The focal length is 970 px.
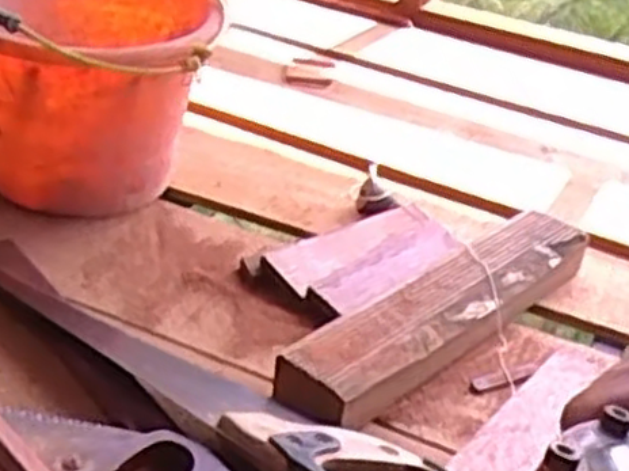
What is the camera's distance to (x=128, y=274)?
2.836 feet

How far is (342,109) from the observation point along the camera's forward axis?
1253 mm

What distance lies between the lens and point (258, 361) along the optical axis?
777 mm

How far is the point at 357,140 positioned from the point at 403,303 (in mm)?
520

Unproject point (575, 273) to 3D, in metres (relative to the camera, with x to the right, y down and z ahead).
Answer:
(0.255, 0.037, 0.949)

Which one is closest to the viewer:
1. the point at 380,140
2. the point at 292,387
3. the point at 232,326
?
the point at 292,387

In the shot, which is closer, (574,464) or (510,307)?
(574,464)

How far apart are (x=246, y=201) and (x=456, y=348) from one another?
30.0 cm

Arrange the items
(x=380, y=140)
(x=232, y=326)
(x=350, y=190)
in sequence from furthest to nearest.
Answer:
(x=380, y=140), (x=350, y=190), (x=232, y=326)

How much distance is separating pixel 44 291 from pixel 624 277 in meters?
0.56

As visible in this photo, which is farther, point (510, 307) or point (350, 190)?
point (350, 190)

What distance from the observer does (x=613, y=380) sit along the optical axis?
31.4cm

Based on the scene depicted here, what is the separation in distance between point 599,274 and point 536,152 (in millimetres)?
273

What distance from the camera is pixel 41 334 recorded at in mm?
753

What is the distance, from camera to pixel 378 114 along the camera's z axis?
1.25 m

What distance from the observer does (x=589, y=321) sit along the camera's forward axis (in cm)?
91.4

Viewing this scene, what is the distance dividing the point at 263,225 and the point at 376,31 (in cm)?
69.9

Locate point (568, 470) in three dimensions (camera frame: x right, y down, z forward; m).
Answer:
(0.060, 0.055, 0.230)

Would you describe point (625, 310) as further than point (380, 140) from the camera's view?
No

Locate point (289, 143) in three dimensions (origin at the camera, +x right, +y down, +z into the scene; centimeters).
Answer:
(-2.9, -10.7, 111.4)

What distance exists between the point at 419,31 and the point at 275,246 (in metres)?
0.80

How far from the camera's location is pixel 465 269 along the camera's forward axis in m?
0.86

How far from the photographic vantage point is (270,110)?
124.4 centimetres
